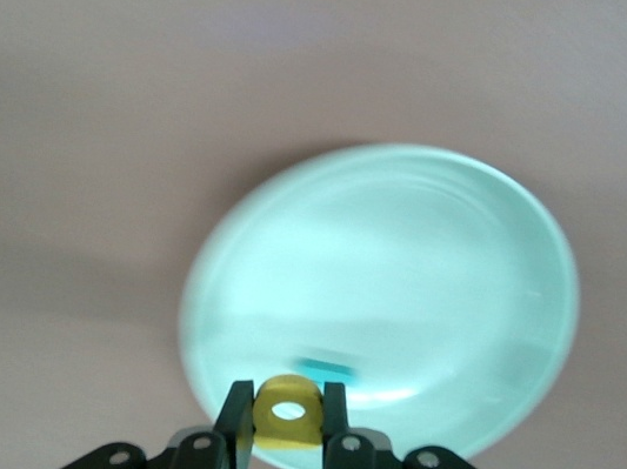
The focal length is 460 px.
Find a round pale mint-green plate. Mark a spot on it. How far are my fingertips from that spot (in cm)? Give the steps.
Where the fingertips would meet: at (290, 410), depth ≈ 16.4 cm
Round pale mint-green plate: at (402, 273), depth ≈ 23.9 cm
Forward = object depth - fingertip depth = 23.9 - 16.4 = 7.5 cm
Right of the fingertips ≈ 5.4 cm
Down from the fingertips ≈ -4.5 cm
Total distance = √(forward² + right² + down²) = √(7.5² + 5.4² + (-4.5)²) = 10.3 cm
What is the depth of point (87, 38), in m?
0.191
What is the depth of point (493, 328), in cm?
25.6
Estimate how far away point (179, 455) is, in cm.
11.3
